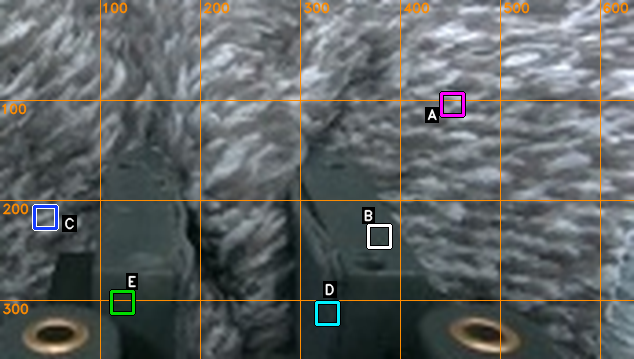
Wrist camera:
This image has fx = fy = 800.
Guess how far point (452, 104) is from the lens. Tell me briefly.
5.2 inches, roughly.

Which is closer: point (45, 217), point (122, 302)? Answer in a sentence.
That's point (122, 302).

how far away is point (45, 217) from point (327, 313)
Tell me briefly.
Looks like 2.3 inches.

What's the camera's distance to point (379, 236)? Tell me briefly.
Approximately 3.5 inches.

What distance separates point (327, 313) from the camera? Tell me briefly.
3.3 inches or so.

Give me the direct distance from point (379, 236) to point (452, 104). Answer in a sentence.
I'd say 1.9 inches.

